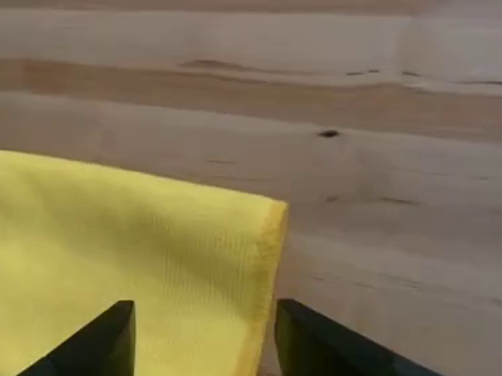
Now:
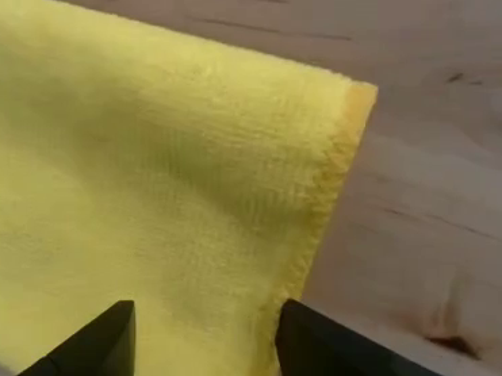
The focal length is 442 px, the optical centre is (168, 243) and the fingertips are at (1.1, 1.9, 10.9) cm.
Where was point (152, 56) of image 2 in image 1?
[161, 193]
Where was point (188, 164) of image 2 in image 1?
[183, 254]
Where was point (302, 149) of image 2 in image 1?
[249, 235]
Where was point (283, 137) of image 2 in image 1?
[238, 230]
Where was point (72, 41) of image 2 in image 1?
[115, 185]
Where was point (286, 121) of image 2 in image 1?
[238, 221]
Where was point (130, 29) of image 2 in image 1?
[149, 178]
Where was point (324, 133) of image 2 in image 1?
[259, 225]
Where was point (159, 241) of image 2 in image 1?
[166, 308]
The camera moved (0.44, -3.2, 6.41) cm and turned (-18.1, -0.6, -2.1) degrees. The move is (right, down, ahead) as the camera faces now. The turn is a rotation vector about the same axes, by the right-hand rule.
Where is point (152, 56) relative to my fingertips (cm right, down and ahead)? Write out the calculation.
In image 1: (161, 193)
Lens distortion: small, but the shift is too small to rely on once the turn is undone
Depth ≈ 11.2 cm
Right of the camera = (x - centre x) * depth / focal length = (152 - 168) * 11.2 / 442 = -0.4 cm
Down from the camera = (y - centre y) * depth / focal length = (56 - 243) * 11.2 / 442 = -4.7 cm
From the fingertips = (right, down, depth) - fingertips = (-0.4, -4.7, 11.2) - (1.1, 1.9, 10.9) = (-1.5, -6.6, 0.3) cm
Would the fingertips close on that exact spot? no
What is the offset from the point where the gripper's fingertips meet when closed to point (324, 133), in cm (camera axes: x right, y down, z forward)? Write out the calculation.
In image 1: (259, 225)
Lens distortion: small
With the camera's turn undone = (259, 225) rotated by (18.1, 0.6, 2.1) degrees = (273, 82)
Disparity in x = 273 - 324 = -51 px
Pixels from centre = 273 - 168 = 105 px
Depth = (focal length * move right - pixels from centre * move ahead) / disparity = (442 * 0.44 - 105 * 6.41) / (-51) = (194.48 - 673.05) / (-51) = -478.57 / (-51) = 9.4 cm
Right of the camera = (x - centre x) * depth / focal length = (324 - 168) * 9.4 / 442 = 3.3 cm
Down from the camera = (y - centre y) * depth / focal length = (133 - 243) * 9.4 / 442 = -2.3 cm
From the fingertips = (right, down, depth) - fingertips = (3.3, -2.3, 9.4) - (1.1, 1.9, 10.9) = (2.2, -4.2, -1.5) cm
Would the fingertips close on that exact spot? no
